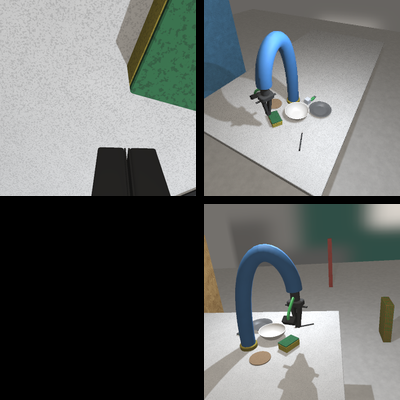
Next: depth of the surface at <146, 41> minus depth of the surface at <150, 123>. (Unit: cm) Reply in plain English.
That's about -7.2 centimetres.
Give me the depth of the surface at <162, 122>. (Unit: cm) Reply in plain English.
Roughly 23.1 centimetres from the viewpoint.
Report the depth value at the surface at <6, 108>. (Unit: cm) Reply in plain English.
The surface at <6, 108> sits about 22.9 centimetres away.
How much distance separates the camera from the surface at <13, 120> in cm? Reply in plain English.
Roughly 23.6 centimetres from the viewpoint.
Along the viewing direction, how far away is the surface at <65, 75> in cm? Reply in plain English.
It's about 20.7 centimetres away.
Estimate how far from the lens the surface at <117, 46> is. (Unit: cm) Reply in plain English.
19.1 centimetres from the camera.
